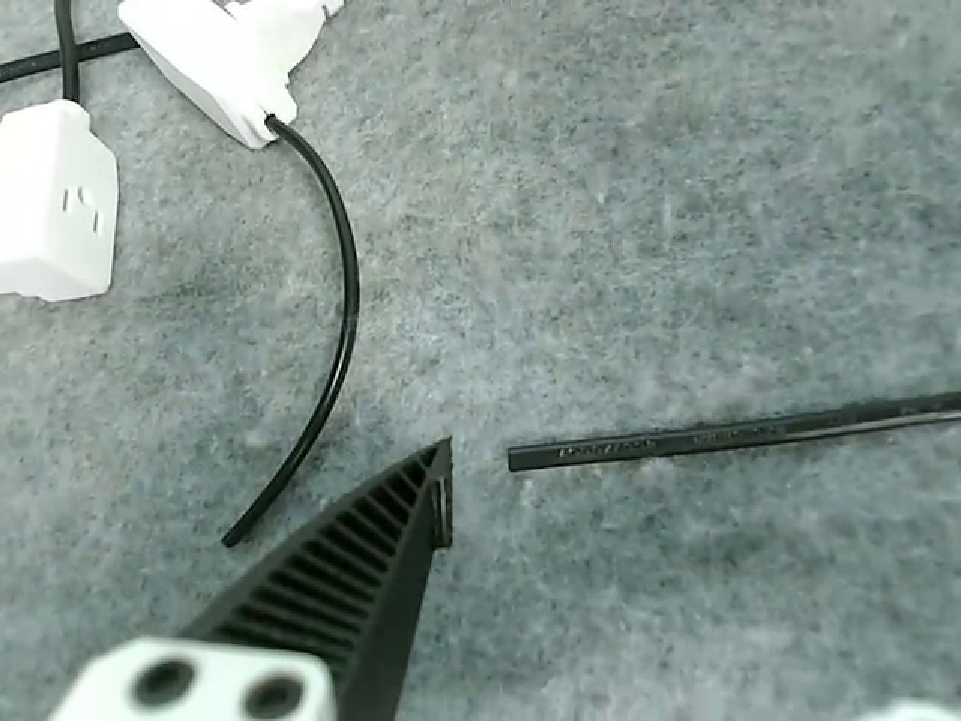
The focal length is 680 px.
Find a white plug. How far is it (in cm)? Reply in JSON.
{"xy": [57, 171], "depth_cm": 17.8}
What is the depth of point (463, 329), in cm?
16.3
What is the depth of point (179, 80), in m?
0.19
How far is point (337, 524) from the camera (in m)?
0.10
